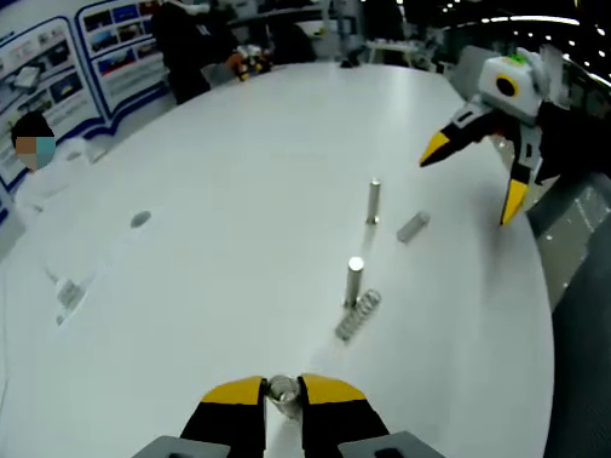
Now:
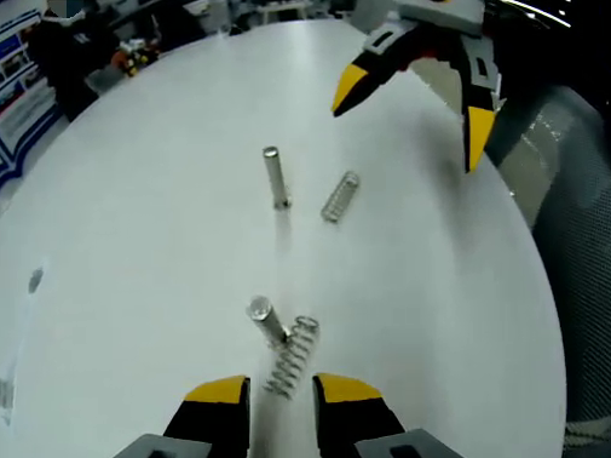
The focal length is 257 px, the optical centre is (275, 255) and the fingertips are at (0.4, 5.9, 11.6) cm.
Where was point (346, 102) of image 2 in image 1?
[430, 158]
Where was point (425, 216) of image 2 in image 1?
[469, 258]
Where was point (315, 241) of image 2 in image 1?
[387, 253]
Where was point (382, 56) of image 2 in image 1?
[462, 130]
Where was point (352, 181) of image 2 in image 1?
[423, 218]
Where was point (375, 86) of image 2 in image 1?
[453, 151]
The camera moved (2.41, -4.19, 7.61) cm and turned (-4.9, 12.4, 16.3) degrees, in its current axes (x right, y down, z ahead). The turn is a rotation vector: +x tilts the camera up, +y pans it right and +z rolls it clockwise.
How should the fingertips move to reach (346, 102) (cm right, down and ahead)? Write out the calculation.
In image 1: (430, 158)
Lens distortion: too large to triangulate
Depth by eye ≈ 16.9 cm
Right of the camera ≈ 5.5 cm
Down from the camera ≈ -11.9 cm
From the fingertips = (right, down, depth) - fingertips = (5.5, -11.9, 16.9) - (0.4, 5.9, 11.6) = (5.1, -17.8, 5.3) cm
Between the fingers? no
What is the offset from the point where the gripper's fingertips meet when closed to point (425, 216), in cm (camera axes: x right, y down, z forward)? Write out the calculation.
In image 1: (469, 258)
Lens distortion: too large to triangulate
Depth by eye ≈ 19.2 cm
Right of the camera ≈ 12.8 cm
Down from the camera ≈ -3.3 cm
From the fingertips = (right, down, depth) - fingertips = (12.8, -3.3, 19.2) - (0.4, 5.9, 11.6) = (12.4, -9.2, 7.6) cm
Between the fingers? no
